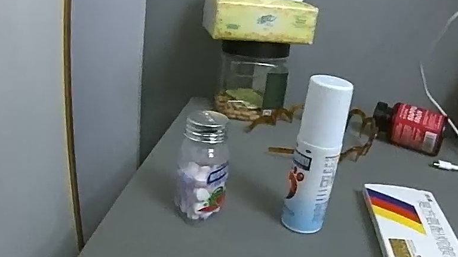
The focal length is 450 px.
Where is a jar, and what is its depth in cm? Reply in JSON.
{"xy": [253, 70], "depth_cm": 56.1}
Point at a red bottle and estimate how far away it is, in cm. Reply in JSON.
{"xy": [412, 127], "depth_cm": 56.0}
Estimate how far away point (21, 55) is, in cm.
37.8
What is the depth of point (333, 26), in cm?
61.0
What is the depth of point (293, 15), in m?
0.518
